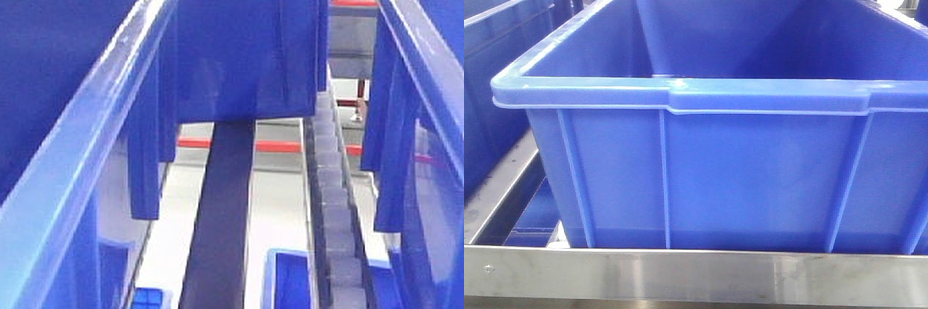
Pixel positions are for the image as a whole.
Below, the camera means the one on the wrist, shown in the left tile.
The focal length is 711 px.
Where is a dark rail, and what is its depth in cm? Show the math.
Location: (214, 257)
Endpoints: (189, 252), (246, 261)
Span in pixels = sqrt((246 - 189)^2 + (261 - 252)^2) = 58 px
Actual span: about 4.0 cm
Depth = focal length * actual span / span in pixels = 711 * 4.0 / 58 = 49.0 cm
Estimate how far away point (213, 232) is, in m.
0.508
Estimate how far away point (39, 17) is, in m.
0.565
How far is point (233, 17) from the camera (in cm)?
60.6
